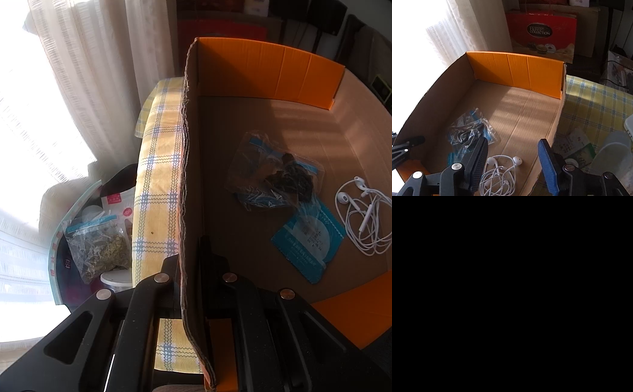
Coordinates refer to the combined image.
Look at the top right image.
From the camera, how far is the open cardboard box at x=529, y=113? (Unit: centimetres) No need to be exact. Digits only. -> 28
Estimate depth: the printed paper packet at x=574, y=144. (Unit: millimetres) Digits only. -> 216
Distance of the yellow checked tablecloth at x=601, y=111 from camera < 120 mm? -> No.
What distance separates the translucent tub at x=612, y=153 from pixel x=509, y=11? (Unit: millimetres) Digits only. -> 686
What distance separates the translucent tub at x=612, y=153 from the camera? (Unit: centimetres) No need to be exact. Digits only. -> 16
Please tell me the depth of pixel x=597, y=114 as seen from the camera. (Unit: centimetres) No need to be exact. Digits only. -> 25
